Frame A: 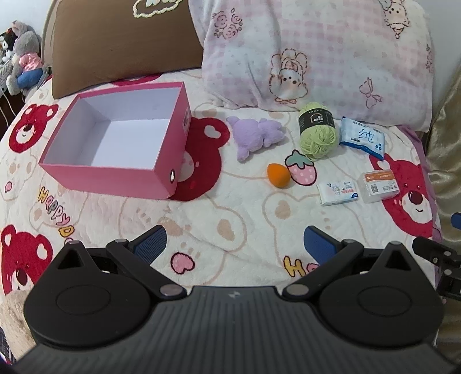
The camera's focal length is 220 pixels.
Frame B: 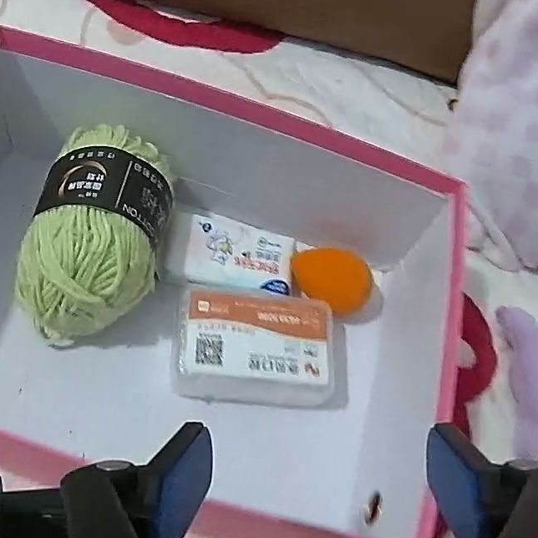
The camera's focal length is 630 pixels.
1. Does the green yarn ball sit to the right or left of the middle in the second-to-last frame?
right
